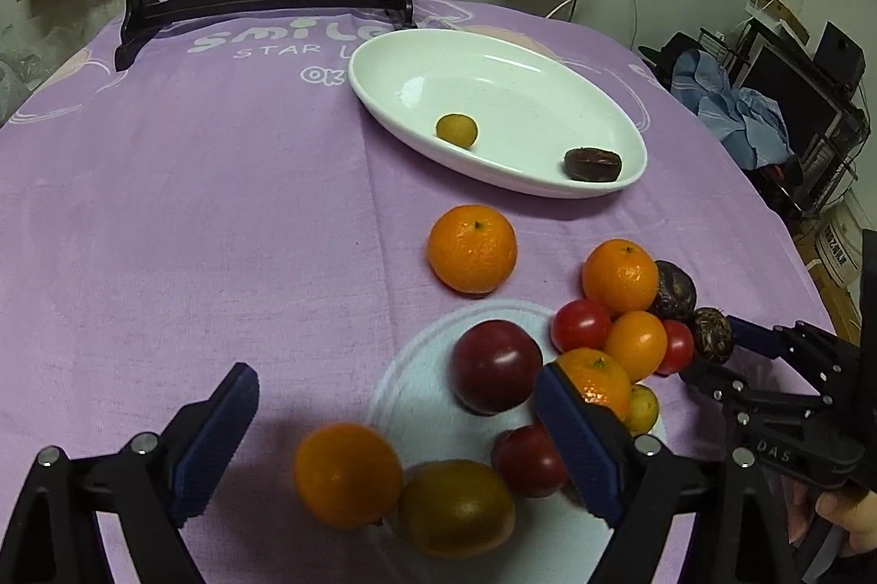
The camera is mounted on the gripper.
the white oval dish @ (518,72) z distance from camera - 34.4cm
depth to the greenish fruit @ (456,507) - 10.1cm
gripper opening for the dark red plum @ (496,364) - 3.8cm
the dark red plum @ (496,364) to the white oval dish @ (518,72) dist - 32.7cm
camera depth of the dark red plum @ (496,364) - 13.5cm
